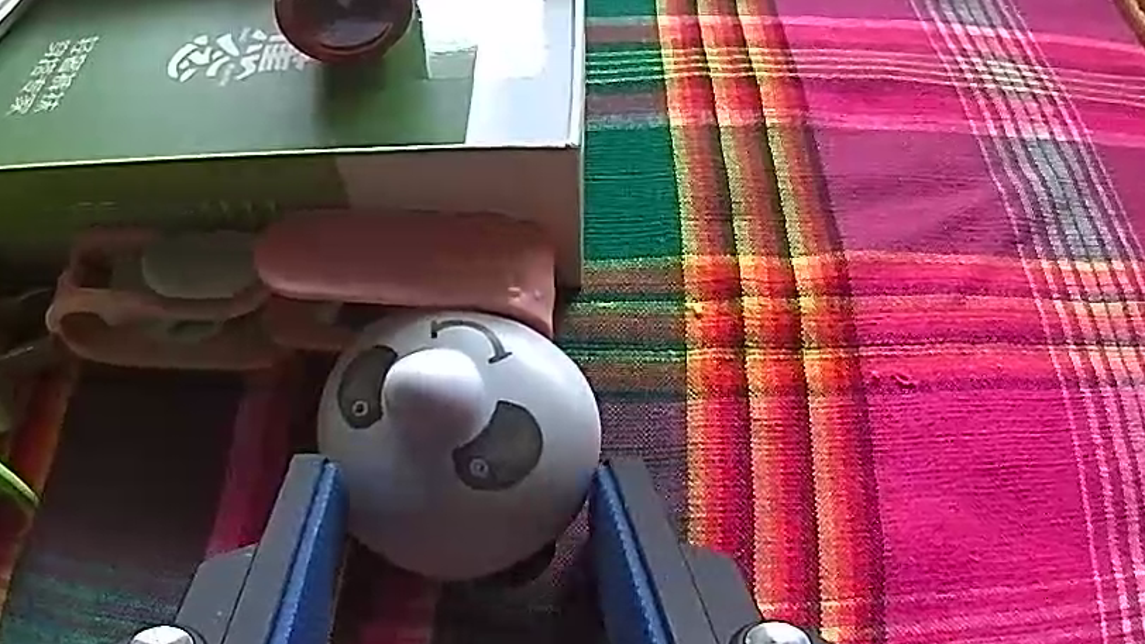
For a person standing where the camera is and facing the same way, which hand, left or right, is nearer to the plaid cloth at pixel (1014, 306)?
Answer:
right
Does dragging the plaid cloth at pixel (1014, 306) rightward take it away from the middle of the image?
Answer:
yes
